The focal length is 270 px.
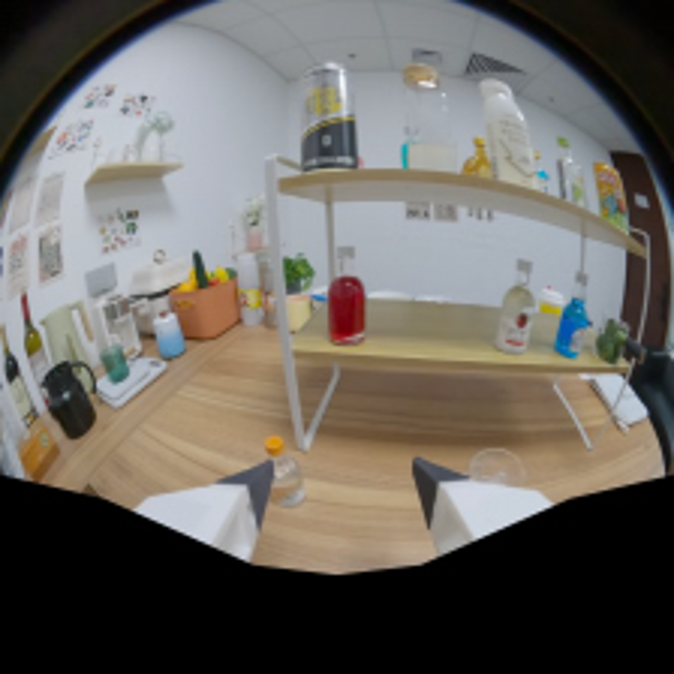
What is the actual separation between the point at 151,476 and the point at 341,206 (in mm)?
2044

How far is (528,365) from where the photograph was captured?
0.21 m

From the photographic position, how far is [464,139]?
4.573 ft

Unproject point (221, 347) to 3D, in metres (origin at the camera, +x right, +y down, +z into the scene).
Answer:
(-0.307, 0.023, 0.651)

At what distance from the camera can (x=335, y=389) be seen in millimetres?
470

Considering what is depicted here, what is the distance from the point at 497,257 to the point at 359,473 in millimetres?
2058

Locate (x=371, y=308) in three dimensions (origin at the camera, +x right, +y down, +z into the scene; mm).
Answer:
(51, -45, 384)

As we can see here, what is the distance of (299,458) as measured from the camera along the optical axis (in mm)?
325

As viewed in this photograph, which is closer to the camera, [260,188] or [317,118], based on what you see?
[317,118]

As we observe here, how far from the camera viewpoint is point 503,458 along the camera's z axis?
213 millimetres

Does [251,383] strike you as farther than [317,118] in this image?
Yes

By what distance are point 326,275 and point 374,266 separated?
40.5 cm

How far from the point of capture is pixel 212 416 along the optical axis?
400mm

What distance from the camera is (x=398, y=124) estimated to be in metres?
1.48

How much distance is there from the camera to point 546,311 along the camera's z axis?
567mm

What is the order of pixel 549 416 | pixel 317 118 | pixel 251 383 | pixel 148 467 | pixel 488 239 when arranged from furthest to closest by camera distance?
pixel 488 239, pixel 251 383, pixel 549 416, pixel 148 467, pixel 317 118

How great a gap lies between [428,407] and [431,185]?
34.1 cm

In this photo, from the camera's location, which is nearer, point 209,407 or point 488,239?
point 209,407

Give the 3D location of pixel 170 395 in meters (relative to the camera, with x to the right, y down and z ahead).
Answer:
(-0.342, 0.117, 0.451)

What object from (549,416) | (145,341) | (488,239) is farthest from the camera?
(488,239)

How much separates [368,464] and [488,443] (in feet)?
0.59

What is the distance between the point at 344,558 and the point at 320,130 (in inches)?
16.03

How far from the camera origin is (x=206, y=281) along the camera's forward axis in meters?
0.63
